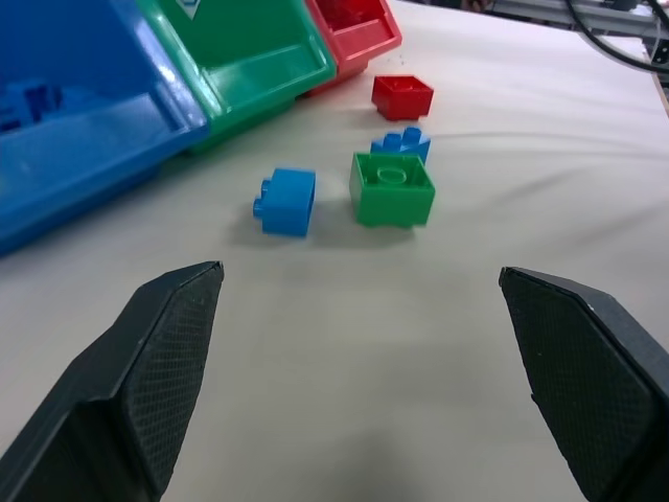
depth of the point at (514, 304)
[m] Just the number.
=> 0.097
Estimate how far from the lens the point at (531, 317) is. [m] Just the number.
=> 0.089
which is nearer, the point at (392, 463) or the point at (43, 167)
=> point at (392, 463)
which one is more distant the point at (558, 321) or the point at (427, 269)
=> point at (427, 269)
